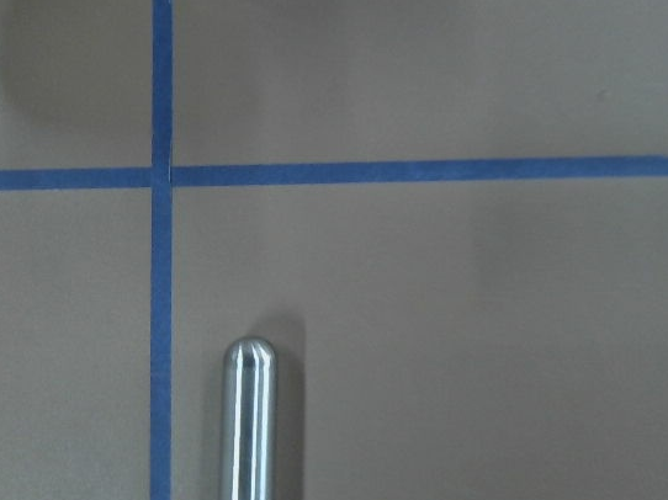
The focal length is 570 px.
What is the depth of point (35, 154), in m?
0.27
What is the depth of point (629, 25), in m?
0.26
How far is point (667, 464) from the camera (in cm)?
25.6
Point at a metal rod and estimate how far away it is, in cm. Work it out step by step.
Position in the image: (250, 358)
Opposite edges: (221, 427), (273, 429)
Span in the image = sqrt((273 - 221)^2 + (429 - 427)^2) = 52 px
Actual span ≈ 2.5 cm
Depth = focal length * actual span / span in the image = 570 * 2.5 / 52 = 27.4 cm
